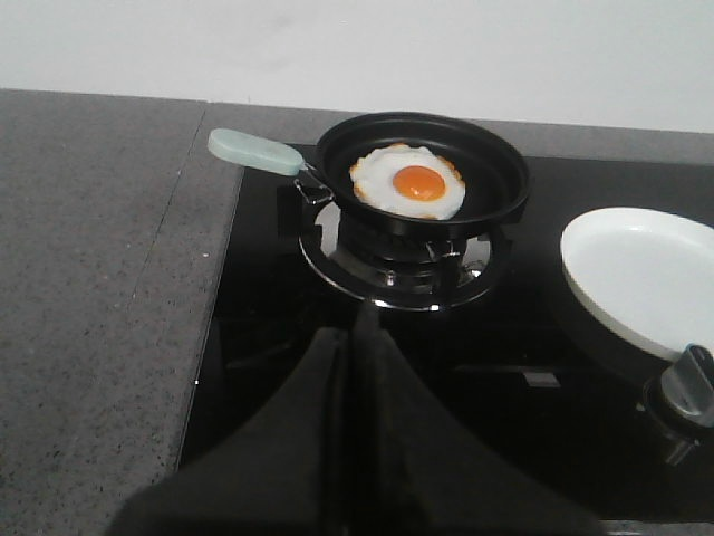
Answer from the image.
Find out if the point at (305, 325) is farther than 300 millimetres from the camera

Yes

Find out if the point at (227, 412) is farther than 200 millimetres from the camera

Yes

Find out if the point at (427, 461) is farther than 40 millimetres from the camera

Yes

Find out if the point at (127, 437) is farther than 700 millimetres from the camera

No

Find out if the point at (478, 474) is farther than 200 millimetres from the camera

No

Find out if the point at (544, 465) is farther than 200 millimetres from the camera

Yes

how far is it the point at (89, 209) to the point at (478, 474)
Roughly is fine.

488 millimetres

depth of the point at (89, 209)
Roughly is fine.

482 millimetres

